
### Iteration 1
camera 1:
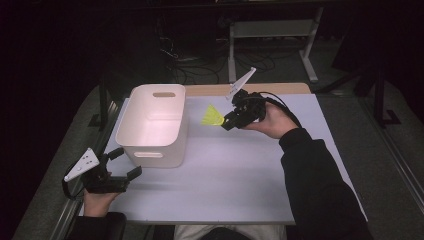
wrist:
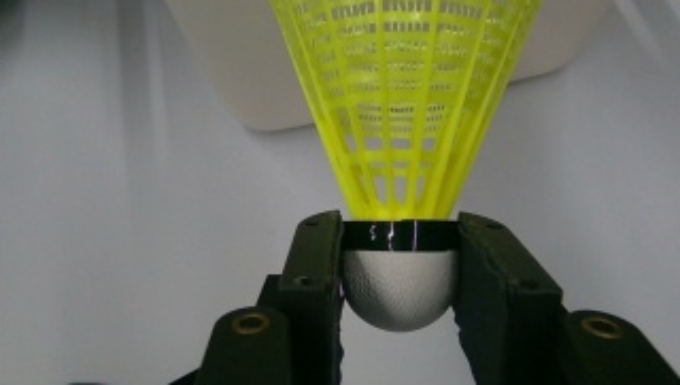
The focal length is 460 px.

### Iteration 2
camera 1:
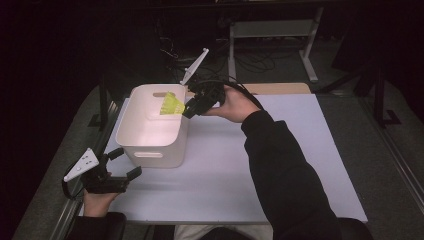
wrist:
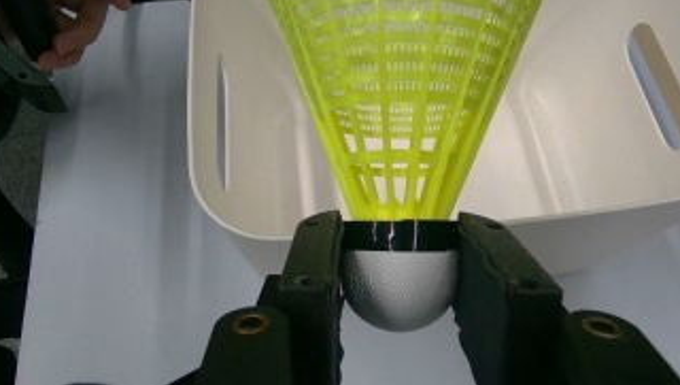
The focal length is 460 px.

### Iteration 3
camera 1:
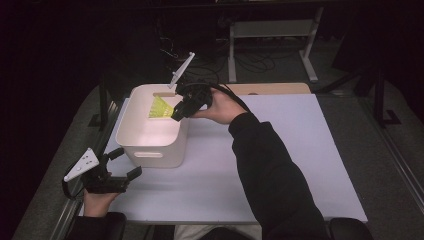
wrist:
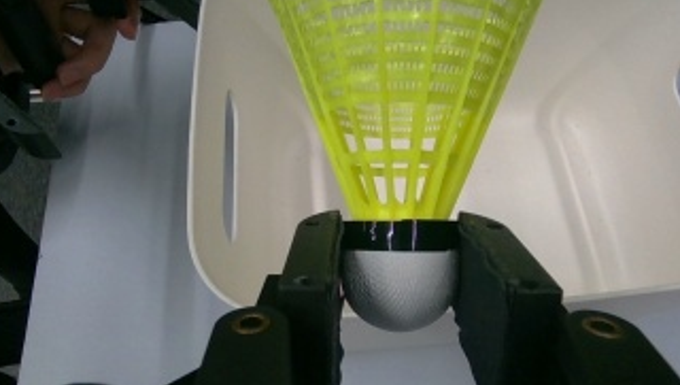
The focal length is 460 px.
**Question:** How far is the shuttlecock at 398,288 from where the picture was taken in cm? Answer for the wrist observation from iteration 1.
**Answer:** 8.5 centimetres

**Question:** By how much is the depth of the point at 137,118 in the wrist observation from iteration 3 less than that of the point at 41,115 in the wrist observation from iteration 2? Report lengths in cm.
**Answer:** 77.2 centimetres

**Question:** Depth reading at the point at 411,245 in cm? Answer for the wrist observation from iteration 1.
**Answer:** 8.6 centimetres

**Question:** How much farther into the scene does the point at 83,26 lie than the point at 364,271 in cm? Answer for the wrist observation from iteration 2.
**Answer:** 20.9 centimetres

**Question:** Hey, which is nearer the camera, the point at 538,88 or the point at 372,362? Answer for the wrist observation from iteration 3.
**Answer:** the point at 372,362

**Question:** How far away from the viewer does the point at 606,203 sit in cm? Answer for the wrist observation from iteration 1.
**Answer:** 28.1 centimetres

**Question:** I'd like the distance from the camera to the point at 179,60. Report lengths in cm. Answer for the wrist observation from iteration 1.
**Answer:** 34.1 centimetres

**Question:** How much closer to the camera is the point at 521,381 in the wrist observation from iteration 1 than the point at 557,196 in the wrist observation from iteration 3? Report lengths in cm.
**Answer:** 25.2 centimetres

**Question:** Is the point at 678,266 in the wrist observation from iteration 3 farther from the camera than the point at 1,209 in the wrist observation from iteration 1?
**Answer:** no

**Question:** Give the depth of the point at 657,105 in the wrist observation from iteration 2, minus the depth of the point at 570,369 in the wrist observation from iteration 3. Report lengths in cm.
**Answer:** 32.4 centimetres

